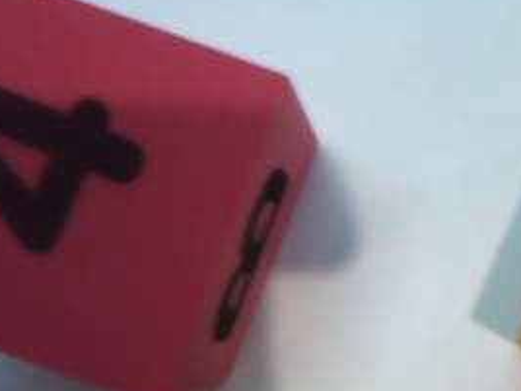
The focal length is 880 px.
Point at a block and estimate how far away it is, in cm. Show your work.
Location: (78, 205)
Edge pixels: (21, 355), (145, 26)
Apparent span = sqrt((145 - 21)^2 + (355 - 26)^2) = 352 px
Actual span ≈ 5.0 cm
Depth = focal length * actual span / apparent span = 880 * 5.0 / 352 = 12.5 cm
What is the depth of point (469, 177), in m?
0.176
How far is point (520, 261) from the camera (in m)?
0.175
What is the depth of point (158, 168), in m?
0.125
